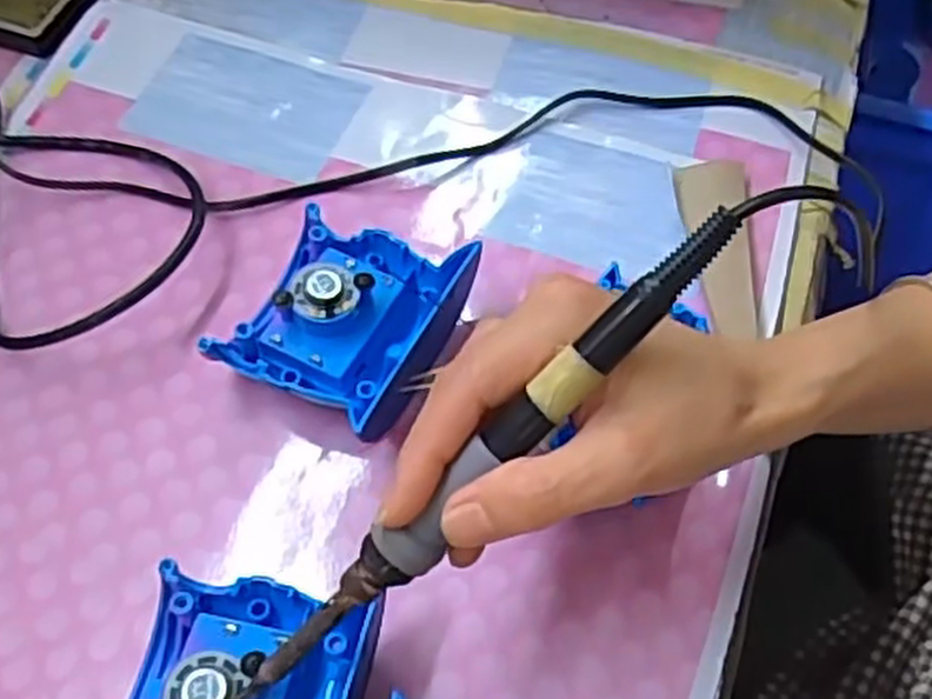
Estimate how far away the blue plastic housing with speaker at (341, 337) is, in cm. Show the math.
Endpoints: (476, 240), (369, 442)
True size ≈ 9.5 cm
Size in the image = √((476 - 369)² + (442 - 240)²) = 229 px
Focal length ≈ 940 px
Distance from the camera = focal length · true size / size in the image = 940 · 9.5 / 229 = 39.0 cm
